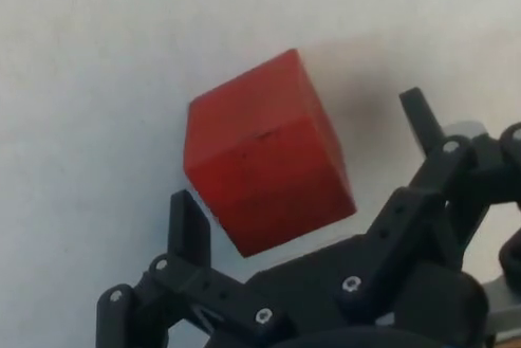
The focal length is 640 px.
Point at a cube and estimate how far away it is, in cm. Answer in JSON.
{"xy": [266, 152], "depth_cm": 22.2}
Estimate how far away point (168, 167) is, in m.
0.287
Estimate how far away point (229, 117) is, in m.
0.236
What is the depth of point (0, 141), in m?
0.280
